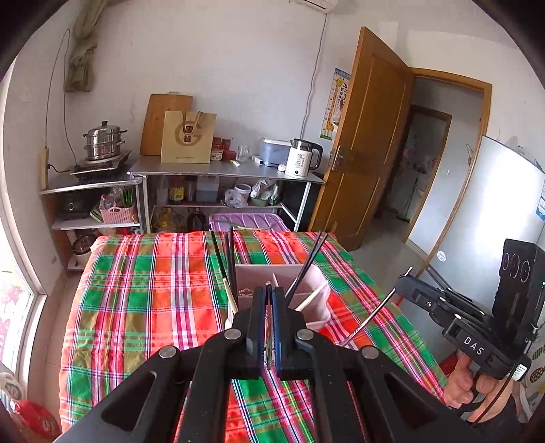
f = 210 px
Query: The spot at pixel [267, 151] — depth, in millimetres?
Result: Around 1345 millimetres.
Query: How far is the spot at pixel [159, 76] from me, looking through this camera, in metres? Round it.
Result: It's about 0.93 metres away.
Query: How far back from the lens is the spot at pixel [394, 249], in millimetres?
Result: 2375 millimetres.
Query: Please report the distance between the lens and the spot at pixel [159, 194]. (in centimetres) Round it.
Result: Looks like 127 centimetres.
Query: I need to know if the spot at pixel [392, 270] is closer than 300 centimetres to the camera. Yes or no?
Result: yes
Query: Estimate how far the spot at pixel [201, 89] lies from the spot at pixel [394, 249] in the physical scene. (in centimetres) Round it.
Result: 270 centimetres
